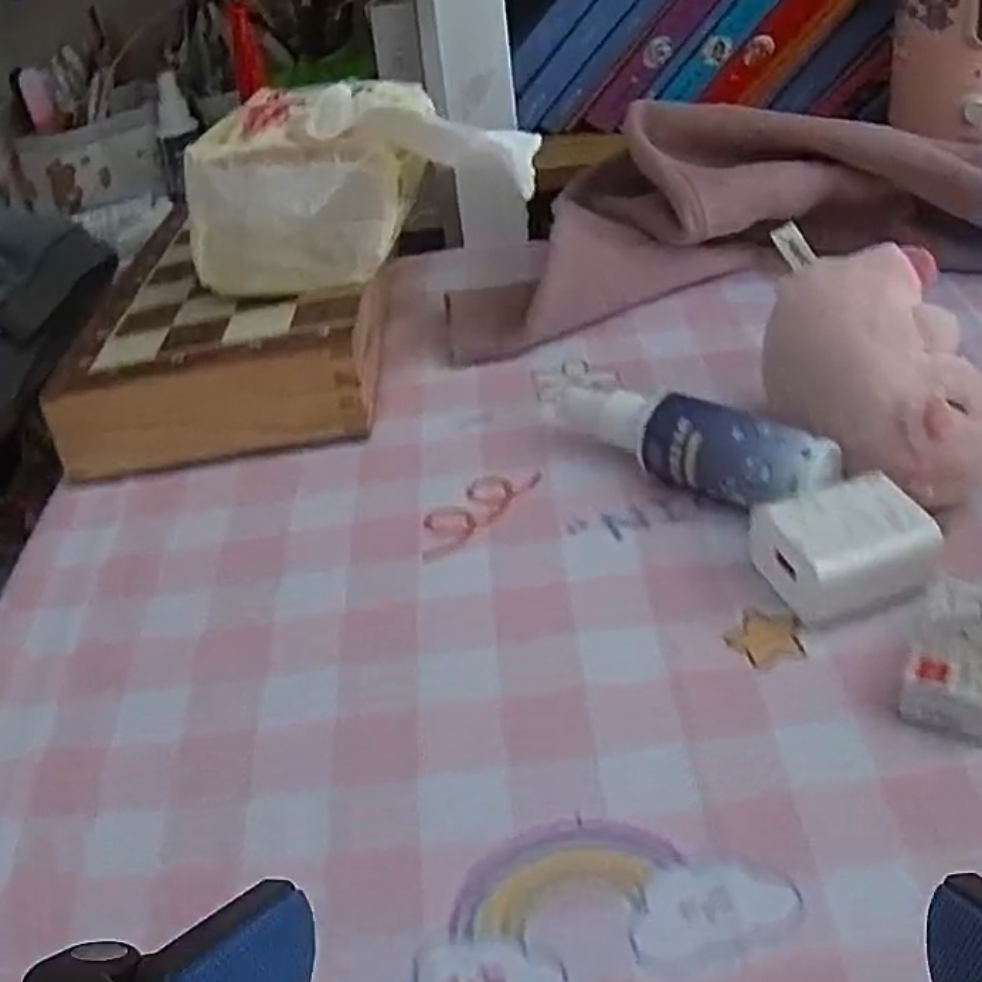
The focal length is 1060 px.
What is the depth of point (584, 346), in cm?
49.1
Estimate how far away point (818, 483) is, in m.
0.36
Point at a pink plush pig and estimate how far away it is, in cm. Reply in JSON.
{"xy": [872, 381], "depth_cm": 35.9}
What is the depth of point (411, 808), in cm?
29.2
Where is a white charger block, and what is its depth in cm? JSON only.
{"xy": [843, 544], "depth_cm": 32.9}
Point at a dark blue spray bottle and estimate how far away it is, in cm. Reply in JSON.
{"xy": [716, 445], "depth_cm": 37.2}
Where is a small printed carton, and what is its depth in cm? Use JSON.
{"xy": [957, 658], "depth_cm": 30.6}
